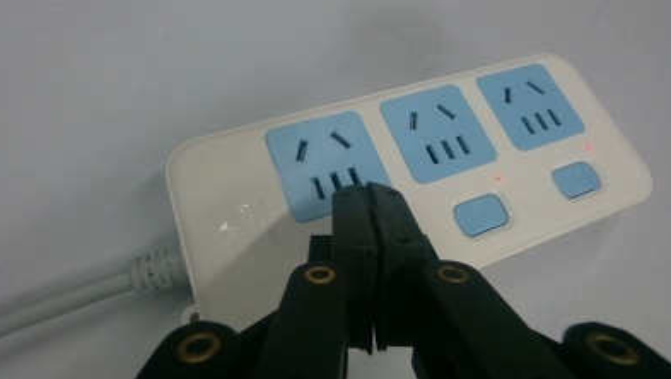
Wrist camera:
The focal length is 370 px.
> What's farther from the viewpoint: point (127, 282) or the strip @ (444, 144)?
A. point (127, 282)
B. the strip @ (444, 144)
B.
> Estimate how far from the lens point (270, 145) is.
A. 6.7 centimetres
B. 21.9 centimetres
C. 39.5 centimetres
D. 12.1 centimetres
D.
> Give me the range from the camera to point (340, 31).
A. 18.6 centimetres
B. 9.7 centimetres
A.
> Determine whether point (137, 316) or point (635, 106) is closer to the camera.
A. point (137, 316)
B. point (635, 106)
A.
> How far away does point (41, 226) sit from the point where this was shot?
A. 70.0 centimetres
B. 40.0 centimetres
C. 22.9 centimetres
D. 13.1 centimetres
D.
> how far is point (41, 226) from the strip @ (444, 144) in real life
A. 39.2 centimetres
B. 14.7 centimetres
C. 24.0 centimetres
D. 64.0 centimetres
B.
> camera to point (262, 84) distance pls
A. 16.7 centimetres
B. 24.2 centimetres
A.
